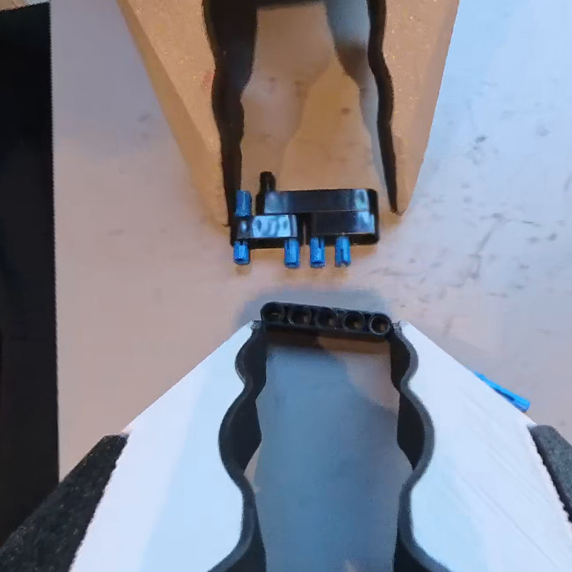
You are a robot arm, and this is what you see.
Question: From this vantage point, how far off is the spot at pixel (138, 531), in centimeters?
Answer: 7.1

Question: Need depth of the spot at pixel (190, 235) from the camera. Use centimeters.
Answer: 17.4

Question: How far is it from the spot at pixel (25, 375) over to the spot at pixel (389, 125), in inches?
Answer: 8.3

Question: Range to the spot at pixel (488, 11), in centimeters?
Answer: 19.3

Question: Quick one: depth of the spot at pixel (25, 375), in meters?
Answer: 0.254

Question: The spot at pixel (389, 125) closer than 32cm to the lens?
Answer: yep

